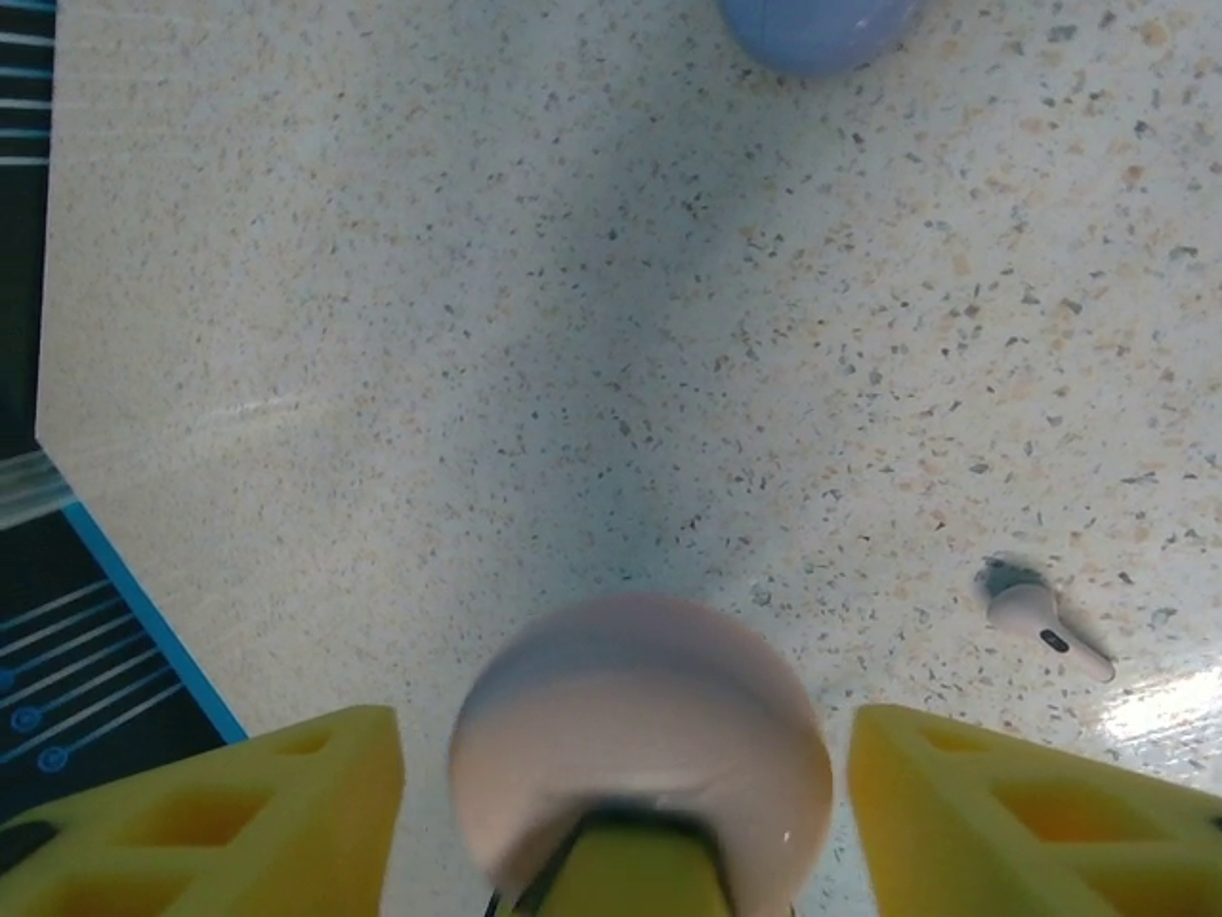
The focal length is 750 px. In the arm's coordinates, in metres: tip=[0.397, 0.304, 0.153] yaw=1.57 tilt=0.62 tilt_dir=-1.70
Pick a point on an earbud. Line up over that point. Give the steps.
Earbud: pixel (1024, 610)
Where the gripper would land: (624, 744)
Offset right in the picture ≈ 0.032 m
Offset up in the picture ≈ -0.038 m (as if seen from straight overhead; perspective puts the point's pixel above the landing spot)
Picture right, in the arm's axes = (cos(yaw), sin(yaw)) = (cos(1.57), sin(1.57)) = (0.001, 1.000)
Picture up, in the arm's axes = (-sin(yaw), cos(yaw)) = (-1.000, 0.001)
Move = offset right · picture right + offset up · picture up = 0.032 · (0.001, 1.000) + (-0.038) · (-1.000, 0.001) = (0.038, 0.032) m
Goal = tip + move = (0.397, 0.304) + (0.038, 0.032) = (0.435, 0.336) m
Length of the move = √(0.038² + 0.032²) = 0.050 m
Already lined up (within 0.02 m)? 0.050 ≥ 0.02, so no
